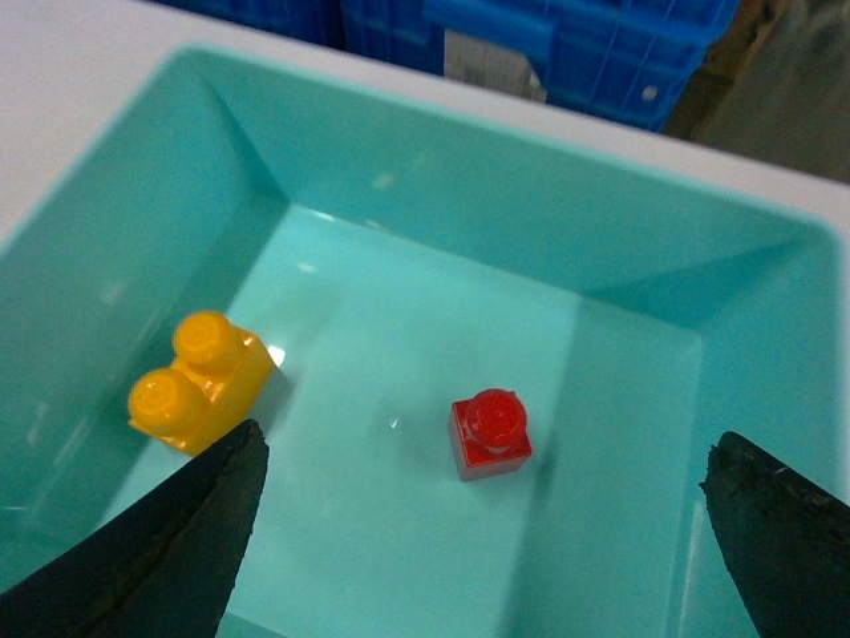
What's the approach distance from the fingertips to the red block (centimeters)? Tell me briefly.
About 10.0 centimeters, forward only.
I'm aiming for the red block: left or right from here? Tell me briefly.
Right, as far as I can tell.
